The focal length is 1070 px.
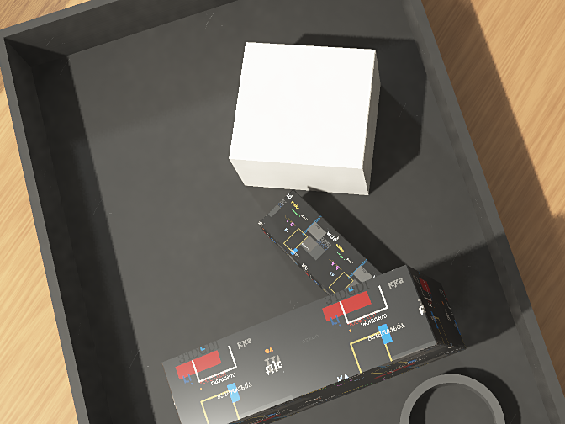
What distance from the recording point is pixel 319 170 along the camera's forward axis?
0.958m

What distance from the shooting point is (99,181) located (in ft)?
3.478

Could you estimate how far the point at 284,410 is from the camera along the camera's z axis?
2.870 ft

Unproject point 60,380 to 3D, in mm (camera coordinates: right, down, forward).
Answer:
(-210, 160, 1013)

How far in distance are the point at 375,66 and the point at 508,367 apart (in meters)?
0.298

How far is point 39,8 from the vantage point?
6.800 feet

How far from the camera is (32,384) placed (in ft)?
3.334

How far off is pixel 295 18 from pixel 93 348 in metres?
0.383

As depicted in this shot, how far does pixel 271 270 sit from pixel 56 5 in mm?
1229

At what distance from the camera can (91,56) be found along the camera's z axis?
1.099m

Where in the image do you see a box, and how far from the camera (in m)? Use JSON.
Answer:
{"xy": [306, 118], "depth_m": 0.958}

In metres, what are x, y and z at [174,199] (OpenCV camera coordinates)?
(-0.106, -0.012, 1.043)

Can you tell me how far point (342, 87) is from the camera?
0.961 metres

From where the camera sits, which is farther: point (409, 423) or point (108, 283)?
point (108, 283)

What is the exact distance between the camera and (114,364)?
1.007m

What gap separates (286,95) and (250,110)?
0.035m

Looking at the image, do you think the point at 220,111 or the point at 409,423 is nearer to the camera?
the point at 409,423
